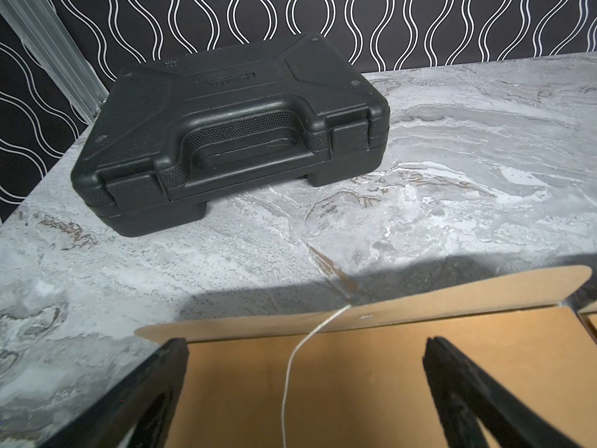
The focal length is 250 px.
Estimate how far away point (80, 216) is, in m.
0.222
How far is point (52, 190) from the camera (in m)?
0.249
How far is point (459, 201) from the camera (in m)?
0.205
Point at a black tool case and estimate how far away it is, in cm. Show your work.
Position in the image: (215, 123)
Endpoints: (73, 167), (372, 87)
Span in pixels = √((372 - 73)² + (167 - 87)²) = 310 px
Real span ≈ 21.6 cm
Distance from the camera = focal length × real span / span in pixels = 250 × 21.6 / 310 = 17.4 cm
